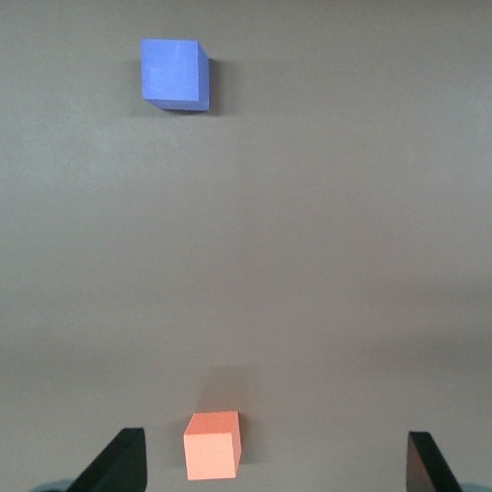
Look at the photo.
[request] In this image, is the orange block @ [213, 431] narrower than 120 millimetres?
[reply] Yes
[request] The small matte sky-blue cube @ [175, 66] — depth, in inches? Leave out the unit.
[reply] 18.3
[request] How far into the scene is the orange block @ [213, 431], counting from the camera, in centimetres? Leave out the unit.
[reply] 55.9
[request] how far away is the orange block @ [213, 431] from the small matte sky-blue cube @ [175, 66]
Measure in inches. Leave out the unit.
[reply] 16.8
